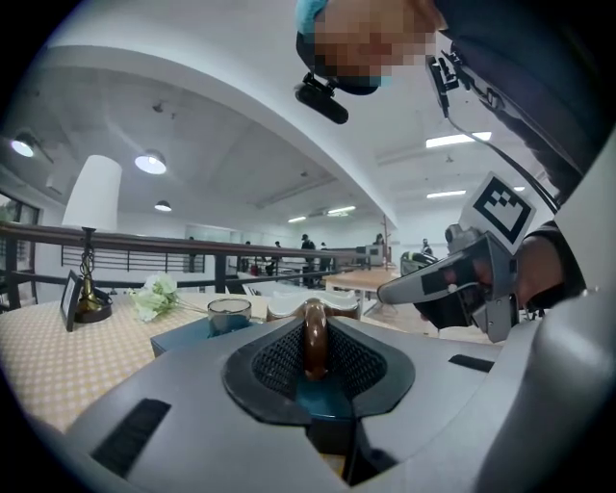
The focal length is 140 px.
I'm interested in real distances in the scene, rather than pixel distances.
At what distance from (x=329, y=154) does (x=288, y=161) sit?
2284mm

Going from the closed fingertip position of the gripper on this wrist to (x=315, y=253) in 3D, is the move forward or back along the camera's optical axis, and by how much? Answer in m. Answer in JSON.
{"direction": "forward", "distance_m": 1.301}

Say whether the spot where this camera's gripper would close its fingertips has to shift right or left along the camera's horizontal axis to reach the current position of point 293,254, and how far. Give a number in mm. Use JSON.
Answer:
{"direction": "left", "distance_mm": 157}

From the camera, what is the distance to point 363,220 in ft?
18.595

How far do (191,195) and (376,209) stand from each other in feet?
19.157

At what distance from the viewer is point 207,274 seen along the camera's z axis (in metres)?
4.470

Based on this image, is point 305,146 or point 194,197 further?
point 194,197

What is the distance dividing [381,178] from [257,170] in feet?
12.144

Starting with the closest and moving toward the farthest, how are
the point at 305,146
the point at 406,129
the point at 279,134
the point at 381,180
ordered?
the point at 279,134 → the point at 305,146 → the point at 406,129 → the point at 381,180

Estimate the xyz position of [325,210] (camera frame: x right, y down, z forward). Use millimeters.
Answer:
(595, -1419, 5727)

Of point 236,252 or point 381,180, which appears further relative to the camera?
point 381,180

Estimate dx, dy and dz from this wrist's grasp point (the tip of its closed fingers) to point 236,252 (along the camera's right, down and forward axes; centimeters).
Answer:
(-47.2, -0.9, 73.8)

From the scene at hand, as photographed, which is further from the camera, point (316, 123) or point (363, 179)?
point (363, 179)

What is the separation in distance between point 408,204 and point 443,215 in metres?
1.434

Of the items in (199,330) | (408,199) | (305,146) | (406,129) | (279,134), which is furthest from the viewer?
(408,199)

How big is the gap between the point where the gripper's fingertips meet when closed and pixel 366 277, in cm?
121.2

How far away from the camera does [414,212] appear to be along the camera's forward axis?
5.033 metres

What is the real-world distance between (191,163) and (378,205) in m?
5.153

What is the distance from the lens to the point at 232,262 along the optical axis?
582.2cm

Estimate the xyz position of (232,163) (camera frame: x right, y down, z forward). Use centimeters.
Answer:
(-215.8, -227.2, 341.4)

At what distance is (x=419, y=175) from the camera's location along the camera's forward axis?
3.703m

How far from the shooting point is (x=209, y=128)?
2.148m

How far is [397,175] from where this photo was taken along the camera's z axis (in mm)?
3898

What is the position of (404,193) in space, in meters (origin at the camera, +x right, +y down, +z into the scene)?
(3.469, -1.954, 4.691)

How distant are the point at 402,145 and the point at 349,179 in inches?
88.16

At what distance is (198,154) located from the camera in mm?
2829

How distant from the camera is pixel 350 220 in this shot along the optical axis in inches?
230.37
